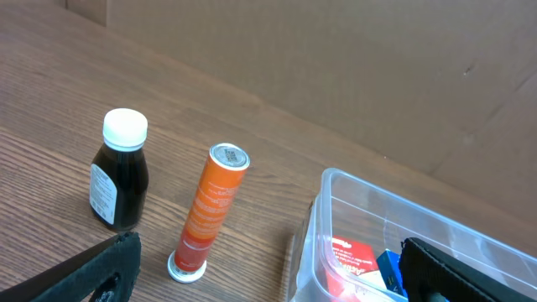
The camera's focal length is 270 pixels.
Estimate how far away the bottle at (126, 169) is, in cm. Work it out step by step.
Physical span ≈ 4.3 cm
Opposite edges: (91, 169), (147, 169)
Span in the image = 147 − 91 = 56 px
Distance = focal length × physical span ÷ span in the image = 270 × 4.3 ÷ 56 = 20.7 cm
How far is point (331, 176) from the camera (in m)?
0.26
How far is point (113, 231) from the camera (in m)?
0.25
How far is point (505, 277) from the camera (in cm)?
31.1
